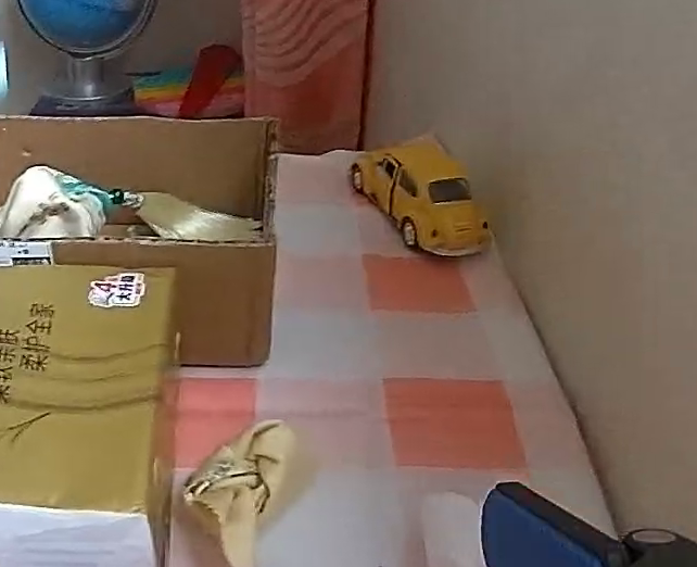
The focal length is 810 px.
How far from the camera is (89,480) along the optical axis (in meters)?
0.216

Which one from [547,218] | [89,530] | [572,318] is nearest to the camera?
[89,530]

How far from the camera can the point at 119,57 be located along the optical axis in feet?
4.204

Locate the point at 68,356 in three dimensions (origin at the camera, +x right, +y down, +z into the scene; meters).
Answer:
(-0.093, 0.025, 0.259)

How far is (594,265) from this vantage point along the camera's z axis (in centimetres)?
34.5

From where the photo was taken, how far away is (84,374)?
0.253 meters

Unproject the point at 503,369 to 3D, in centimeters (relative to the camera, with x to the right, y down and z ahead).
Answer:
(7.2, 4.0, 37.1)

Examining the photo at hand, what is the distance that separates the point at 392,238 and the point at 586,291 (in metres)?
0.149

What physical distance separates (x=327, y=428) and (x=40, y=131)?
23.6 cm

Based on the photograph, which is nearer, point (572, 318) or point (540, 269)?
point (572, 318)

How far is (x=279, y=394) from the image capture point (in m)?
0.345

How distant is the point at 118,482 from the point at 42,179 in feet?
0.643

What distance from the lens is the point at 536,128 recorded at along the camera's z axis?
417 mm

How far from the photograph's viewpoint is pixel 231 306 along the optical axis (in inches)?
13.30

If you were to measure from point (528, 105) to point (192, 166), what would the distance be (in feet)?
0.614

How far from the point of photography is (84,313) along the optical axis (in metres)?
0.281

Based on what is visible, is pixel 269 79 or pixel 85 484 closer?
pixel 85 484
